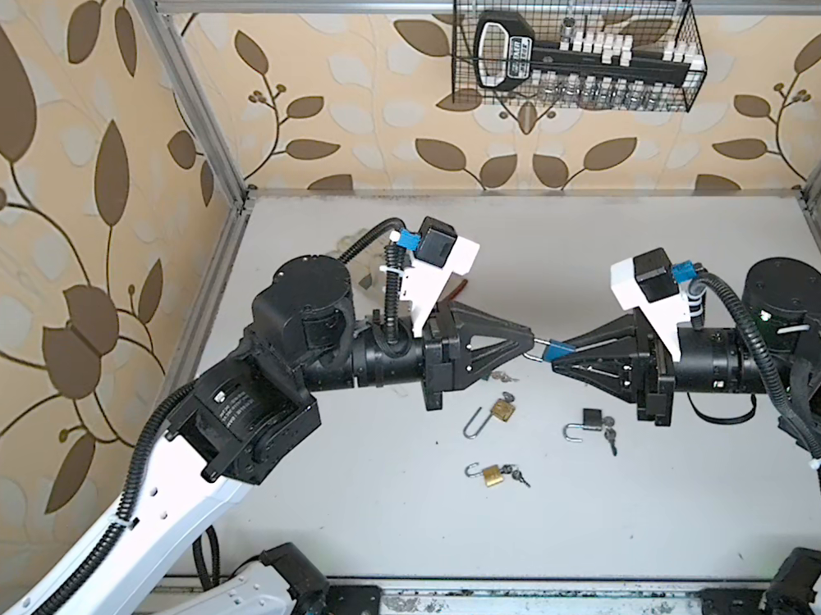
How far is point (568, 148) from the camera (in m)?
1.181
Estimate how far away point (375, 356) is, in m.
0.486
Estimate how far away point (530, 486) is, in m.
0.862
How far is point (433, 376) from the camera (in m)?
0.475
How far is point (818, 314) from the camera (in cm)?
43.1
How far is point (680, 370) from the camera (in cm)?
50.4
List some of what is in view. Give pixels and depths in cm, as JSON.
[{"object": "brass padlock with keys", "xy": [492, 475], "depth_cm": 86.2}, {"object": "black padlock with keys", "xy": [592, 418], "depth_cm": 91.5}, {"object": "brass padlock long shackle", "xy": [503, 407], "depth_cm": 93.3}]
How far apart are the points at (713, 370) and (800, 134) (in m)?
0.831
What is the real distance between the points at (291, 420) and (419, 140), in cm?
80.5
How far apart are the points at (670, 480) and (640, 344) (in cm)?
45.3
